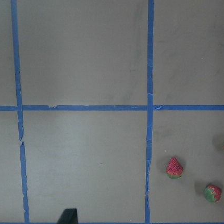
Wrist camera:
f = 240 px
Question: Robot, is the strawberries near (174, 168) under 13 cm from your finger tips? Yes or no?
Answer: No.

